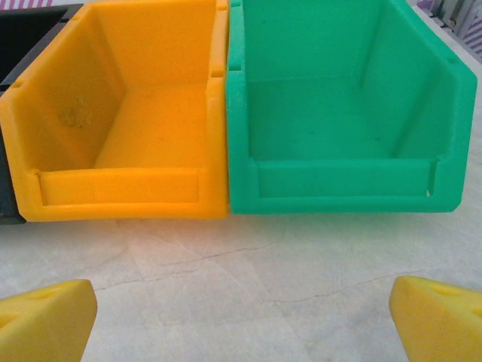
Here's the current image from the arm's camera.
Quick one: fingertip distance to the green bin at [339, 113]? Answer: 201mm
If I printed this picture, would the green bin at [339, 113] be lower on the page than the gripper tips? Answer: no
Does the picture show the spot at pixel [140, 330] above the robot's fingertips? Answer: no
